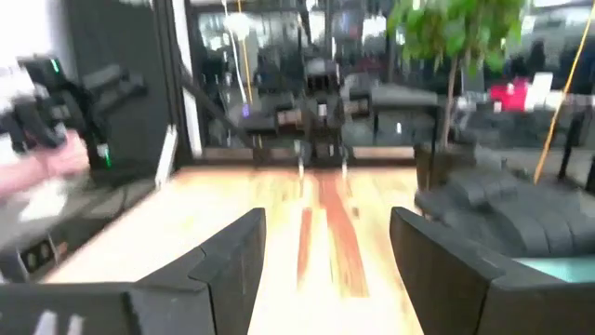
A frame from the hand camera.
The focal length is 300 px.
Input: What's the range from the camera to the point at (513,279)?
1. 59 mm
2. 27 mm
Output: 1
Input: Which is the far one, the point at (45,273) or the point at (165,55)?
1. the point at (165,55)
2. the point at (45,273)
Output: 1
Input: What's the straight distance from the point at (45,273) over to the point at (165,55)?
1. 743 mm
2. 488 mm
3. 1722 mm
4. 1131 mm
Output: 2
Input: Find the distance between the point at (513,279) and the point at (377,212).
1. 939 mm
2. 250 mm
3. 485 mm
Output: 3
